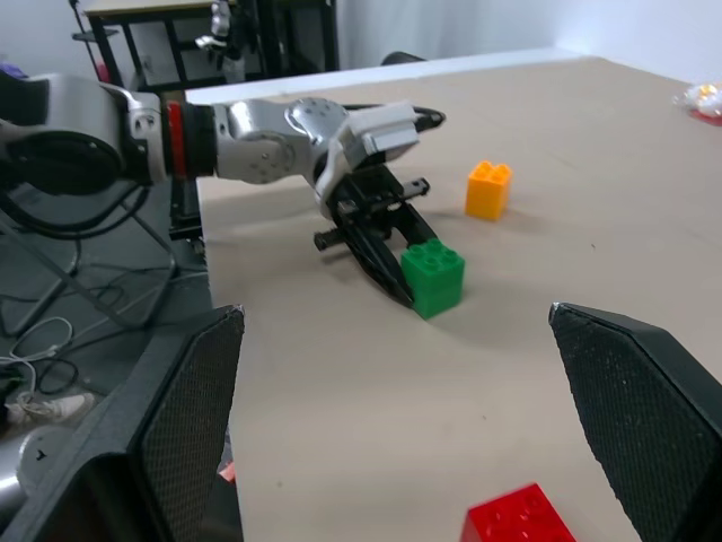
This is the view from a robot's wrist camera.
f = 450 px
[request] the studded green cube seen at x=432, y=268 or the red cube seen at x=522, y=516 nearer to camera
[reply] Pretty sure it's the red cube.
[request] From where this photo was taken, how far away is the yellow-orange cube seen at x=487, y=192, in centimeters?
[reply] Roughly 37.0 centimeters.
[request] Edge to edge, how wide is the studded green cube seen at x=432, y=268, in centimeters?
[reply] About 3.5 centimeters, judging by the image.
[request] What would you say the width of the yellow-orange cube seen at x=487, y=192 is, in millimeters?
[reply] 35 millimeters, roughly.
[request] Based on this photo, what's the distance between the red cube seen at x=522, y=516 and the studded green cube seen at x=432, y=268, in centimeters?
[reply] Best guess: 15.1 centimeters.
